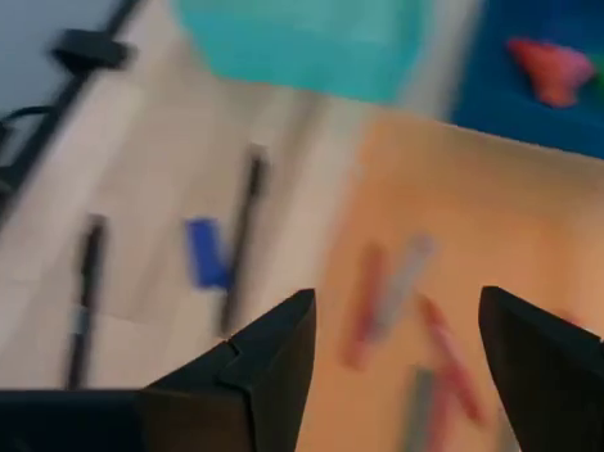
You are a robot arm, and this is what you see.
If a hand at the photo's centre retreats from the blue eraser, does it go left or right? -> Right.
If the robot was trying to centre the blue eraser, did its aim overshoot to the right? -> Yes.
